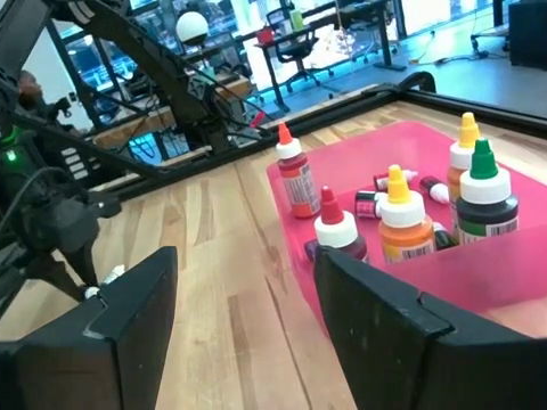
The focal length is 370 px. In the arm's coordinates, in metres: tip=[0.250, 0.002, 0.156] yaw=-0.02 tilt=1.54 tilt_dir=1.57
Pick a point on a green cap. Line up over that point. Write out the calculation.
Green cap: at (484, 170)
Going straight down, the gripper lands: below the picture
Offset right in the picture: about 0.141 m
Offset up in the picture: about 0.130 m
Picture right, in the arm's axes = (cos(yaw), sin(yaw)) = (cos(-0.02), sin(-0.02)) = (1.000, -0.020)
Picture up, in the arm's axes = (-sin(yaw), cos(yaw)) = (0.020, 1.000)
Move = offset right * picture right + offset up * picture up = 0.141 * (1.000, -0.020) + 0.130 * (0.020, 1.000) = (0.144, 0.127) m
New position = tip + move = (0.250, 0.002) + (0.144, 0.127) = (0.394, 0.129) m
Distance to move = sqrt(0.144^2 + 0.127^2) = 0.192 m
Lined up to begin with (within 0.02 m)? 0.192 >= 0.02, so no
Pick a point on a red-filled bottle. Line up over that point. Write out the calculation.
Red-filled bottle: at (302, 193)
Going straight down, the gripper lands: below the picture
Offset right in the picture: about 0.044 m
Offset up in the picture: about 0.319 m
Picture right, in the arm's axes = (cos(yaw), sin(yaw)) = (cos(-0.02), sin(-0.02)) = (1.000, -0.020)
Picture up, in the arm's axes = (-sin(yaw), cos(yaw)) = (0.020, 1.000)
Move = offset right * picture right + offset up * picture up = 0.044 * (1.000, -0.020) + 0.319 * (0.020, 1.000) = (0.050, 0.318) m
New position = tip + move = (0.250, 0.002) + (0.050, 0.318) = (0.300, 0.320) m
Distance to move = sqrt(0.050^2 + 0.318^2) = 0.322 m
Lined up to begin with (within 0.02 m)? 0.322 >= 0.02, so no
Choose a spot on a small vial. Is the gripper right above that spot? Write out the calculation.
Small vial: at (433, 187)
Going straight down, the gripper lands: below the picture
Offset right in the picture: about 0.172 m
Offset up in the picture: about 0.276 m
Picture right, in the arm's axes = (cos(yaw), sin(yaw)) = (cos(-0.02), sin(-0.02)) = (1.000, -0.020)
Picture up, in the arm's axes = (-sin(yaw), cos(yaw)) = (0.020, 1.000)
Move = offset right * picture right + offset up * picture up = 0.172 * (1.000, -0.020) + 0.276 * (0.020, 1.000) = (0.178, 0.273) m
New position = tip + move = (0.250, 0.002) + (0.178, 0.273) = (0.428, 0.275) m
Distance to move = sqrt(0.178^2 + 0.273^2) = 0.326 m
Lined up (within 0.02 m)? 0.326 >= 0.02, so no
